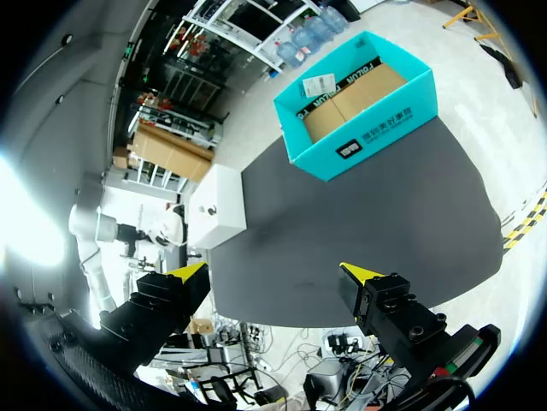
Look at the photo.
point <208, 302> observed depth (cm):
250.3
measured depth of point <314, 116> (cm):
58.4
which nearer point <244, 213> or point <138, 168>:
point <244, 213>
